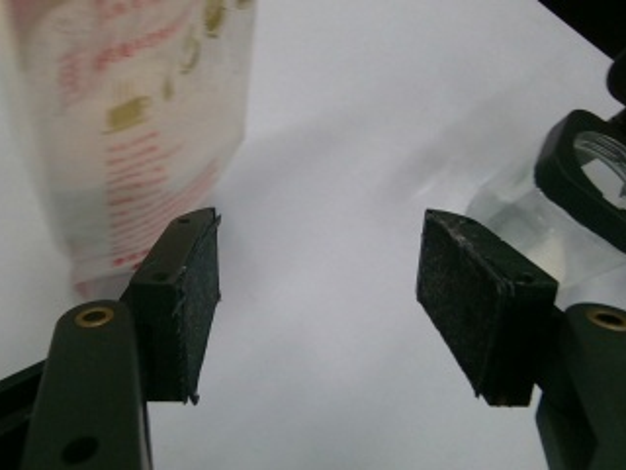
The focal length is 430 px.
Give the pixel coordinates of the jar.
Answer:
(605, 196)

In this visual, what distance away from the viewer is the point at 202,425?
0.182 m

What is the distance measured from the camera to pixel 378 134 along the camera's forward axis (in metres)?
0.315

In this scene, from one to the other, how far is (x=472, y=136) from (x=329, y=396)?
24.5 cm

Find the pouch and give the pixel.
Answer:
(137,126)

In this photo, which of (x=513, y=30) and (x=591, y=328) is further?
(x=513, y=30)

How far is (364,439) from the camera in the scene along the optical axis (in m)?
0.206

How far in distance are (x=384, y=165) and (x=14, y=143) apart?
0.226 m

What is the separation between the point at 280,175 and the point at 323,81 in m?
0.102

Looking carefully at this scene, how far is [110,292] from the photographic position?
194 millimetres

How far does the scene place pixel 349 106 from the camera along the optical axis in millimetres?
319

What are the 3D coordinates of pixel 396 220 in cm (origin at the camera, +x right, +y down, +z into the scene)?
(5.3, -1.0, 28.2)

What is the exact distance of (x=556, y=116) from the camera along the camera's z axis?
1.343 ft

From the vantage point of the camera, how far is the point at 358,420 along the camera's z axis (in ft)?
0.686

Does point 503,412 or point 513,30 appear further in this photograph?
point 513,30

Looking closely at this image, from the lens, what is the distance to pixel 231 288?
0.217 metres

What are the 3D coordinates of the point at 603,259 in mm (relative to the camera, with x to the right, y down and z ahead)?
(153, 13, 237)

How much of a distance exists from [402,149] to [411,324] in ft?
0.434

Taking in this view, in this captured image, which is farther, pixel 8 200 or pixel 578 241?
pixel 578 241
